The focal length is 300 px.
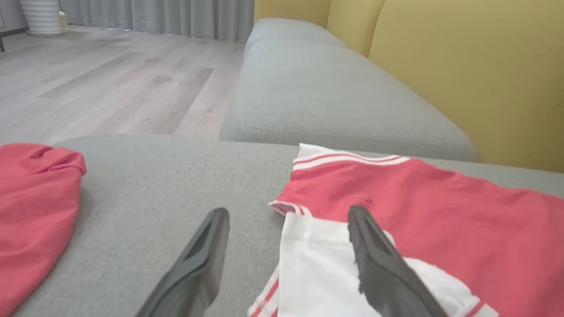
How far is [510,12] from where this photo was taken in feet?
2.27

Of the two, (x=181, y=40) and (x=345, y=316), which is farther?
(x=181, y=40)

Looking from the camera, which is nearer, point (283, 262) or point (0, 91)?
point (283, 262)

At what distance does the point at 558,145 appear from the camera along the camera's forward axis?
1.913ft

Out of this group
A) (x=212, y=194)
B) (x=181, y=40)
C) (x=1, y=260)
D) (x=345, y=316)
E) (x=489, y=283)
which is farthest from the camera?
(x=181, y=40)

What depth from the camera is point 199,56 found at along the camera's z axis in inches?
106.92

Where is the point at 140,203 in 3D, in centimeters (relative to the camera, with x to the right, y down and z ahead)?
(-13.6, 4.4, 28.8)

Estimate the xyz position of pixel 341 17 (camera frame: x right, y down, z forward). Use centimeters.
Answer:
(41.9, -98.8, 222.2)

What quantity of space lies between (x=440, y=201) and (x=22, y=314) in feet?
1.20

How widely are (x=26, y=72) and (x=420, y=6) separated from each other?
214.0cm

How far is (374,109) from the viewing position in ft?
2.27

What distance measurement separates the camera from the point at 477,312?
182 mm

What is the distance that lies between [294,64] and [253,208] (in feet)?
2.44

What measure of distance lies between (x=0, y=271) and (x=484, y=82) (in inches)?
35.52

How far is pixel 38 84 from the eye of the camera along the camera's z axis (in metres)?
1.67

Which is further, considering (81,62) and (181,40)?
(181,40)

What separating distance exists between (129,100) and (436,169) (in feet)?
5.31

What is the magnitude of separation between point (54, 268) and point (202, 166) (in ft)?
0.60

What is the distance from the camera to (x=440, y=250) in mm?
253

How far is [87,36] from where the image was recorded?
2.98 m

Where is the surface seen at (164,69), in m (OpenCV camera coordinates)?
(-0.829, -0.623, 2.212)

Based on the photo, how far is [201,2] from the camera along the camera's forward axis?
11.501ft

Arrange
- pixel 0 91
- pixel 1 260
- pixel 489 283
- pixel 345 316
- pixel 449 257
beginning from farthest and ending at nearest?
pixel 0 91 > pixel 449 257 > pixel 489 283 > pixel 1 260 > pixel 345 316
